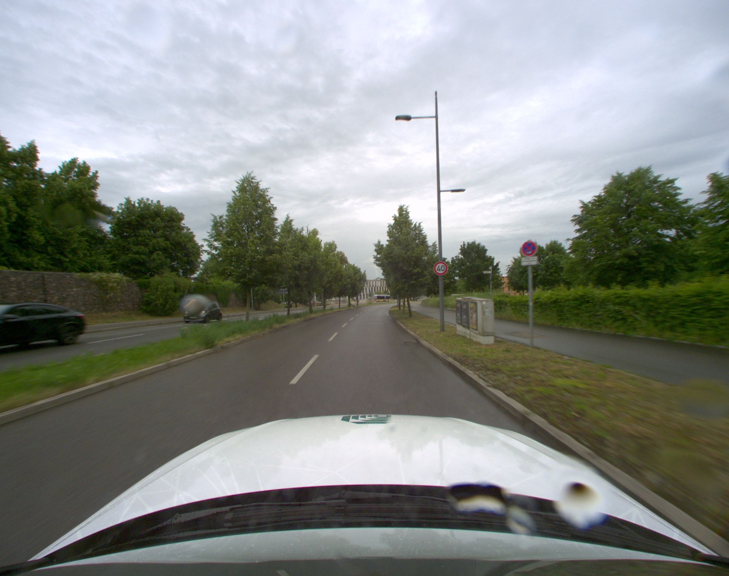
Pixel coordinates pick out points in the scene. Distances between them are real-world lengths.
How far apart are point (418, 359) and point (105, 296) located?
86.5ft

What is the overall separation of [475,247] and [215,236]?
105ft

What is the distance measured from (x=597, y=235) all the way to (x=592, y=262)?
4371mm

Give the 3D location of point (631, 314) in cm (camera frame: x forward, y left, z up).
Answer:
(954, -829, -82)

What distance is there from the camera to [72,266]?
24.6 metres

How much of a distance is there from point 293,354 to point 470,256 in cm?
3444

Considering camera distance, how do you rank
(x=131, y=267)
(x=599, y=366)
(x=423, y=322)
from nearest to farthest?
(x=599, y=366) < (x=423, y=322) < (x=131, y=267)

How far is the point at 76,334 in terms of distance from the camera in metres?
11.9

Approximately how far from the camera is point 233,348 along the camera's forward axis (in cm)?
998

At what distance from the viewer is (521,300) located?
1621 centimetres

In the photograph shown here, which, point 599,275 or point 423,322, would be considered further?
point 599,275

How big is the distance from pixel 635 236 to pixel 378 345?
72.9ft

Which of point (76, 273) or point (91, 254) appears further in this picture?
point (91, 254)

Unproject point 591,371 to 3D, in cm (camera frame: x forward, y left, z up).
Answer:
(542, -404, -147)

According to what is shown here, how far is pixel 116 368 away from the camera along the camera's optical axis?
6.30m

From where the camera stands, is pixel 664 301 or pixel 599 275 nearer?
pixel 664 301

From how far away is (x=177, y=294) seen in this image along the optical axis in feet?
91.1

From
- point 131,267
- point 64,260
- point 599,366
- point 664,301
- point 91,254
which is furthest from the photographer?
point 131,267

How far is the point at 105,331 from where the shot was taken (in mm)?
16235

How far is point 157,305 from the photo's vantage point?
86.5 ft

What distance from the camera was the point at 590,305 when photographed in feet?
36.8

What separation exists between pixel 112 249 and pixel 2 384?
3171 centimetres

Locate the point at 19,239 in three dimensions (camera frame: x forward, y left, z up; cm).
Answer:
(2131, 2420, 331)
